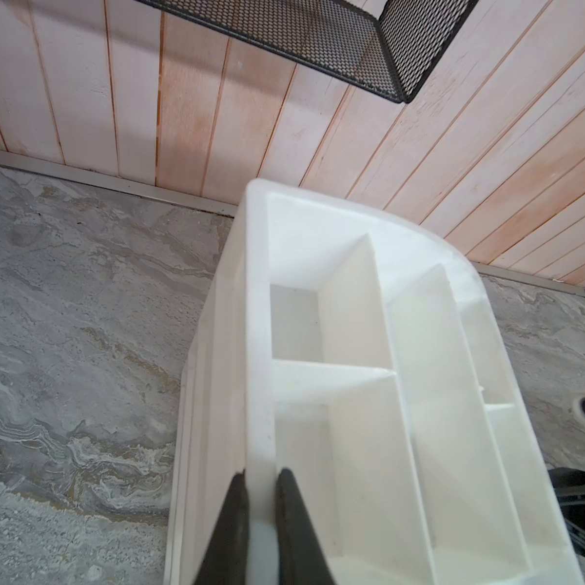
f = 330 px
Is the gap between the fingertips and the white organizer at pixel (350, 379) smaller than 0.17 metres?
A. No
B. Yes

B

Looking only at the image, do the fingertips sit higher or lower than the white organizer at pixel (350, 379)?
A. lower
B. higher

A

